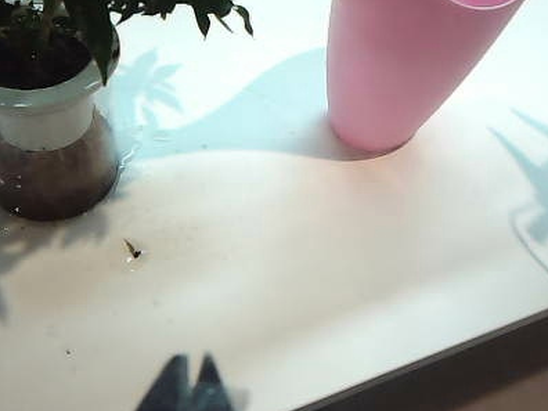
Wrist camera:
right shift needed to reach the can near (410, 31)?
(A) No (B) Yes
(B)
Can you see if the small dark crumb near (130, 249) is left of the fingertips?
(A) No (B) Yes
(B)
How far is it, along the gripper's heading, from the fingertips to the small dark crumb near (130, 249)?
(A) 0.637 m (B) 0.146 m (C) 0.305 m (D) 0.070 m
(C)
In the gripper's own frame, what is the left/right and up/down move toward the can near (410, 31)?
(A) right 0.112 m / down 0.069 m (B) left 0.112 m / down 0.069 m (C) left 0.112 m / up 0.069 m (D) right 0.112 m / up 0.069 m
(A)
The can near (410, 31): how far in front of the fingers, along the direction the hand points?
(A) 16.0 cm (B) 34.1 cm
(B)
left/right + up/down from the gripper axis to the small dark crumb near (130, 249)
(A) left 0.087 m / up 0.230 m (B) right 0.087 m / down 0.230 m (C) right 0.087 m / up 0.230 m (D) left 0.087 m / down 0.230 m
(D)
